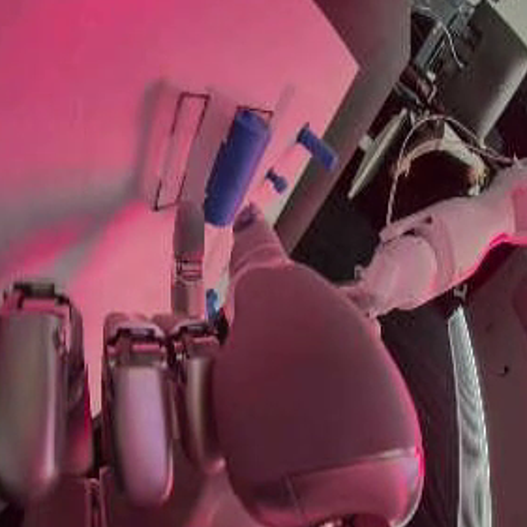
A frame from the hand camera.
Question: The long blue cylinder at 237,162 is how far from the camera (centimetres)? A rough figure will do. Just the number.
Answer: 14

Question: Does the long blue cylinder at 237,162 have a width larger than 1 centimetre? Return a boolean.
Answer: true

